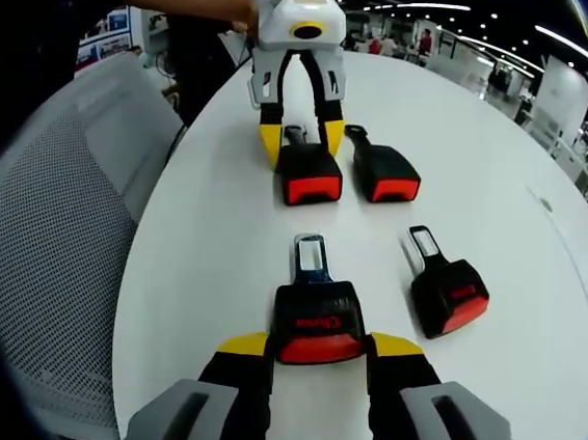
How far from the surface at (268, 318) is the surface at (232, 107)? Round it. 0.39 meters
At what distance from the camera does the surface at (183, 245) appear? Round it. 0.17 meters
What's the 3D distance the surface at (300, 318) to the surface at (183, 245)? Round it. 0.12 meters
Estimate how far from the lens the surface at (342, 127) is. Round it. 0.21 meters
